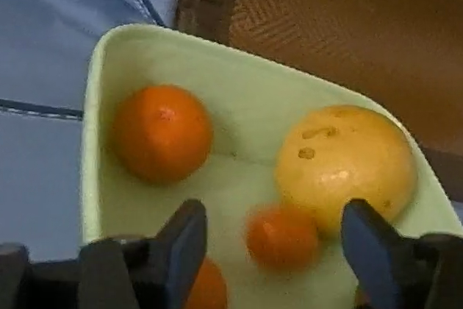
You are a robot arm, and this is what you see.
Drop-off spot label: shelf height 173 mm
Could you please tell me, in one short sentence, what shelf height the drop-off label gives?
The label gives a shelf height of 173 mm.
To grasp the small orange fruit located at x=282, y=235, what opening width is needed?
3.4 cm
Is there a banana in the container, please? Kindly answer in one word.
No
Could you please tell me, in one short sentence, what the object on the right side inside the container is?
It is a round yellow fruit with a few brown marks on its skin.
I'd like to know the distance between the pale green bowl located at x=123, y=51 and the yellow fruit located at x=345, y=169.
10.5 cm
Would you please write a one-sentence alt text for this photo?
A robot gripper reaches into a pale green container holding orange and yellow fruits.
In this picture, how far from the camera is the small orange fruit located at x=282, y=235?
22.0 cm
